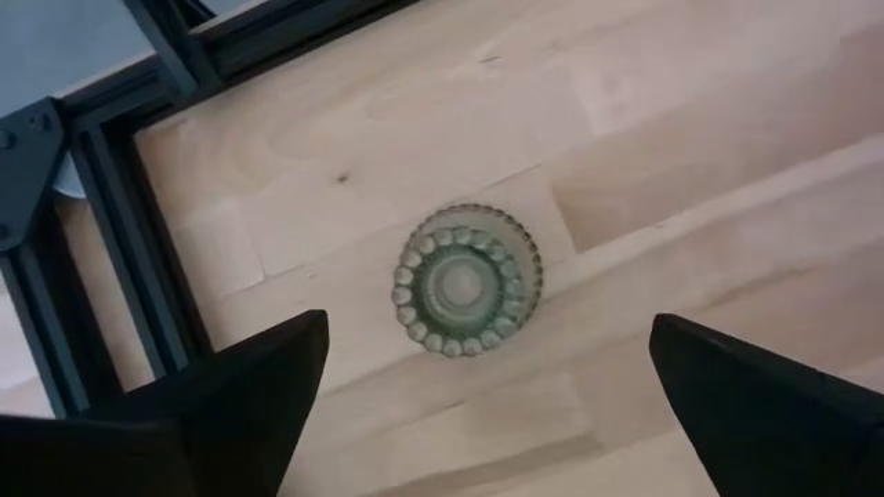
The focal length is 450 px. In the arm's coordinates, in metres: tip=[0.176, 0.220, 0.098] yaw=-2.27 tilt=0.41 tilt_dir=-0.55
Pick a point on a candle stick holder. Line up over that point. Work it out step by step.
Candle stick holder: at (464, 280)
Going straight down, the gripper lands at: (485, 321)
Gap right in the picture: about -0.007 m
Gap up in the picture: about 0.013 m
Picture right, in the arm's axes = (cos(yaw), sin(yaw)) = (cos(-2.27), sin(-2.27)) = (-0.644, -0.765)
Picture up, in the arm's axes = (-sin(yaw), cos(yaw)) = (0.765, -0.644)
Move = gap right * picture right + gap up * picture up = -0.007 * (-0.644, -0.765) + 0.013 * (0.765, -0.644) = (0.014, -0.003) m
Goal = tip + move = (0.176, 0.220) + (0.014, -0.003) = (0.190, 0.217) m
Distance to move = sqrt(0.014^2 + (-0.003)^2) = 0.014 m
Lined up before the move (within 0.02 m)? 0.014 < 0.02, so yes
